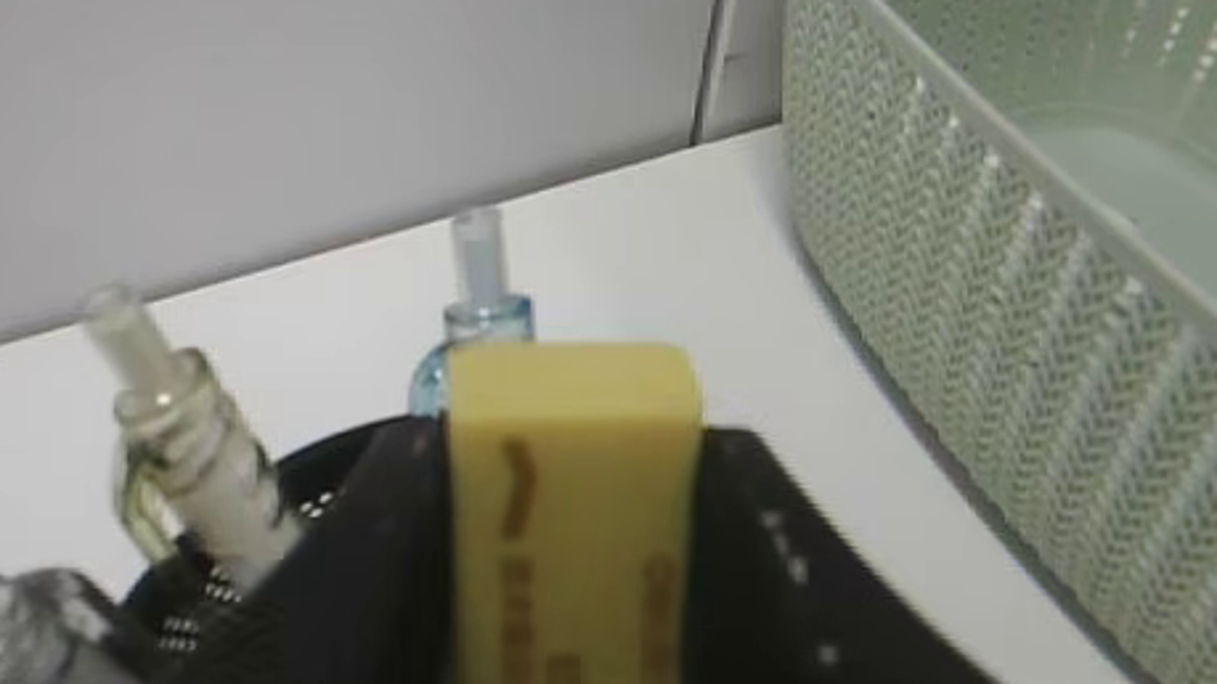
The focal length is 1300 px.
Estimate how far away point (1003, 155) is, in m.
0.23
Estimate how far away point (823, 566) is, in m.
0.09
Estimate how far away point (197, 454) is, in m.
0.13
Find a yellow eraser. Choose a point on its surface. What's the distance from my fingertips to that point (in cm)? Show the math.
Where the fingertips would meet: pixel (563, 516), depth ≈ 12.0 cm
Yellow eraser: pixel (566, 523), depth ≈ 10.7 cm
Forward = object depth - fingertip depth = 10.7 - 12.0 = -1.3 cm
Right of the fingertips ≈ 0.0 cm
Down from the fingertips ≈ -0.3 cm
Straight-line distance = √(forward² + right² + down²) = √((-1.3)² + 0.0² + (-0.3)²) = 1.3 cm
